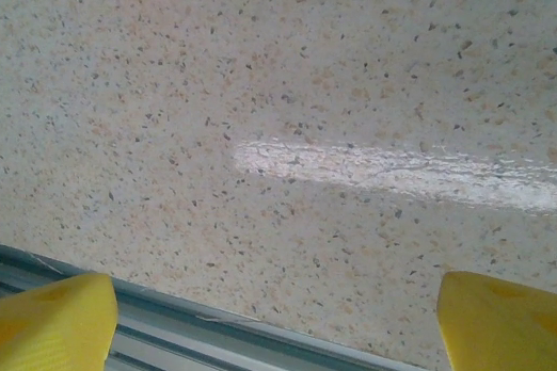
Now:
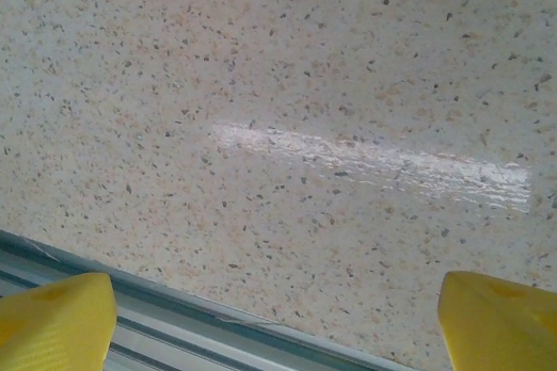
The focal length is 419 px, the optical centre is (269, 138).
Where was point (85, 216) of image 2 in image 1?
[78, 227]
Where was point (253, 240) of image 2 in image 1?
[224, 237]
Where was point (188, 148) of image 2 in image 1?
[156, 151]
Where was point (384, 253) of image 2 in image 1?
[345, 239]
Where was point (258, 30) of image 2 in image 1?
[201, 30]
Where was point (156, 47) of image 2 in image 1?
[117, 57]
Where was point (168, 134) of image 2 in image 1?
[137, 139]
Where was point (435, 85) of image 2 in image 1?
[365, 64]
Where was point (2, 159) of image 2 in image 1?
[3, 178]
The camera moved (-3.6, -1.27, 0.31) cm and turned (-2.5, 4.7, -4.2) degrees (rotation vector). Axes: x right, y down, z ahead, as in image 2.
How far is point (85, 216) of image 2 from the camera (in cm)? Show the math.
Match in image 1: (78, 227)
Lens distortion: small
Corrected for the turn = (78, 227) rotated by (2.5, -4.7, 4.2) degrees = (31, 195)
Parallax in x = 31 - 85 = -54 px
Pixels from centre = 31 - 269 = -238 px
Depth = (focal length * move right - pixels from centre * move ahead) / parallax = (419 * (-3.6) - (-238) * 0.31) / (-54) = (-1508.4 - (-73.78)) / (-54) = -1434.62 / (-54) = 26.6 cm
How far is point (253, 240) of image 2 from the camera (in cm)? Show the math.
Match in image 1: (224, 237)
Lens distortion: small
Corrected for the turn = (224, 237) rotated by (2.5, -4.7, 4.2) degrees = (183, 214)
Parallax in x = 183 - 253 = -70 px
Pixels from centre = 183 - 269 = -86 px
Depth = (focal length * move right - pixels from centre * move ahead) / parallax = (419 * (-3.6) - (-86) * 0.31) / (-70) = (-1508.4 - (-26.66)) / (-70) = -1481.74 / (-70) = 21.2 cm
